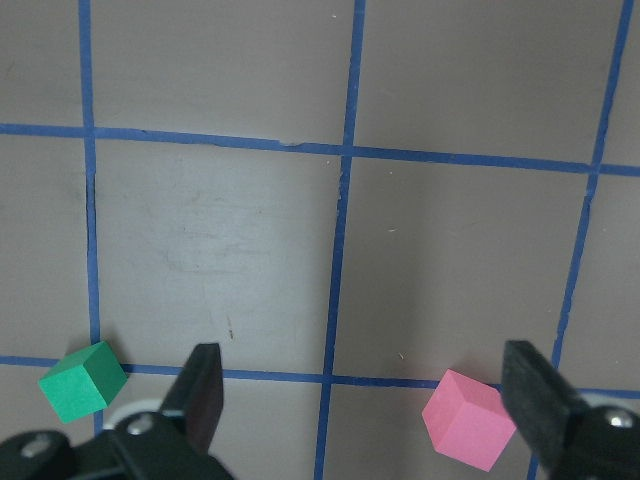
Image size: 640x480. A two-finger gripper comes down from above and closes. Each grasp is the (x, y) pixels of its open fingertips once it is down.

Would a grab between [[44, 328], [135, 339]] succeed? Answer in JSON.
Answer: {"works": false, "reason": "slips"}

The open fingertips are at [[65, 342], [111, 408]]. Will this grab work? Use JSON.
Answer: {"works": true}

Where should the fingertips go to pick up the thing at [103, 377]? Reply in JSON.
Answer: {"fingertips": [[71, 341], [104, 410]]}

